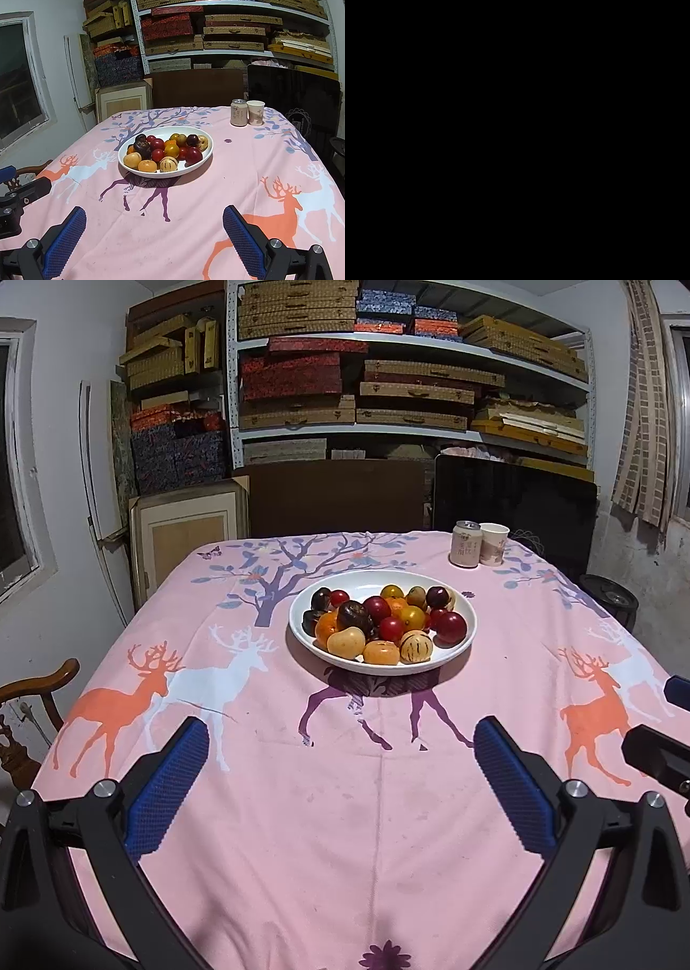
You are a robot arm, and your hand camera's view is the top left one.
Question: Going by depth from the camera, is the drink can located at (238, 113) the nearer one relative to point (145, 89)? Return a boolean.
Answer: true

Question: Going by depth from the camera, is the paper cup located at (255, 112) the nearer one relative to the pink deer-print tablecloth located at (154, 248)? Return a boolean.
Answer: false

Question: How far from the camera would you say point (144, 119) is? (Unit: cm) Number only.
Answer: 76.3

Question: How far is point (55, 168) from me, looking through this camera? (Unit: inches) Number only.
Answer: 17.9

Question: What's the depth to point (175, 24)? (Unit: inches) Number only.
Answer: 46.8

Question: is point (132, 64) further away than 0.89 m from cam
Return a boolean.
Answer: true

